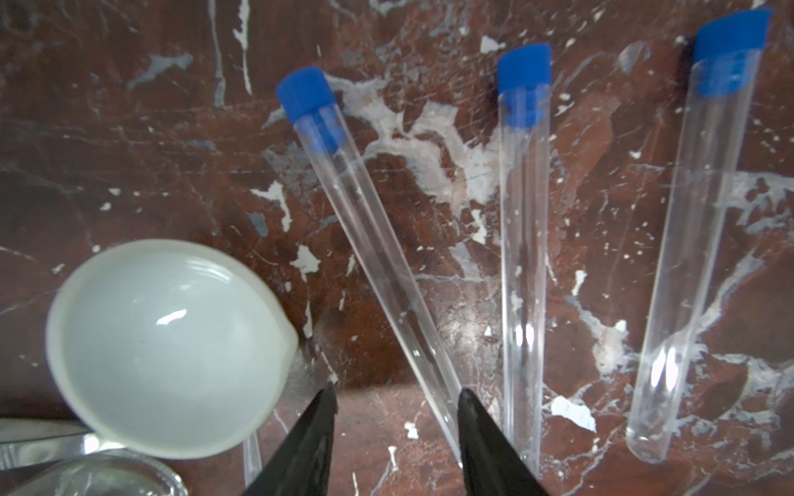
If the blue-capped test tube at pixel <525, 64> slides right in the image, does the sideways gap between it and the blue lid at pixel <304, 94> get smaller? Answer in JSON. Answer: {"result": "no"}
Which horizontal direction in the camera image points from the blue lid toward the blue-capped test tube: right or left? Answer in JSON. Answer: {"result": "right"}
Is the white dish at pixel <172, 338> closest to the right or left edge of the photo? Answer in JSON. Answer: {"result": "left"}
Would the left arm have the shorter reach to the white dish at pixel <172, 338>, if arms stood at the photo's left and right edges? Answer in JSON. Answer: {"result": "yes"}
